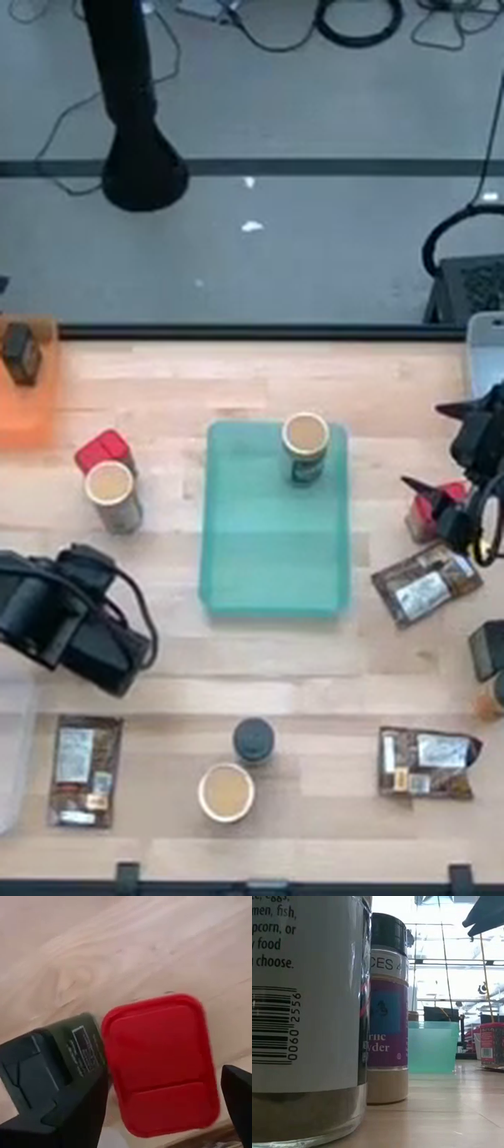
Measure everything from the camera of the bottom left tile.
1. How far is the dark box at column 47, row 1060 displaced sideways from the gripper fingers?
2.1 inches to the left.
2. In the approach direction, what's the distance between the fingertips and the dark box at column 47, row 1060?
That'd be 0.3 inches.
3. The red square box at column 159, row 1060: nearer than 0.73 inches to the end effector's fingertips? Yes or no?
yes
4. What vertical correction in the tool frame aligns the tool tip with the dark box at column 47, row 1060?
You need 0.2 inches up.
